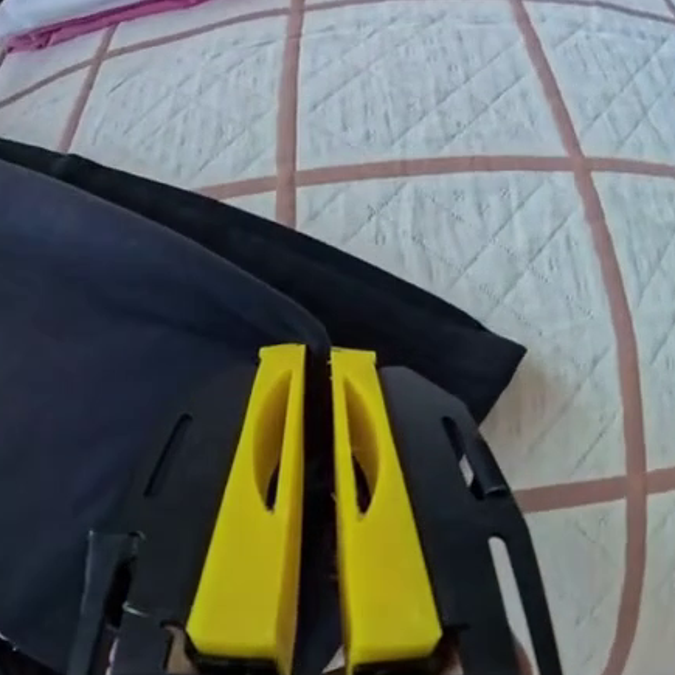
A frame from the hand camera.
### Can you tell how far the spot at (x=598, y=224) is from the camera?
22.4 cm.

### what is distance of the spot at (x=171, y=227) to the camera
24.3 cm.

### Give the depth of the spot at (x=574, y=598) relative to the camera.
17.0 cm.

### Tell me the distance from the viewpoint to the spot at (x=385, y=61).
27.6 cm.

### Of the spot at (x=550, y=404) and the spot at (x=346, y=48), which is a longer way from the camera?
The spot at (x=346, y=48).

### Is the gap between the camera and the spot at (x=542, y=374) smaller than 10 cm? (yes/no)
No.

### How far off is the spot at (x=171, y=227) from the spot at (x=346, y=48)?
18.2 cm.

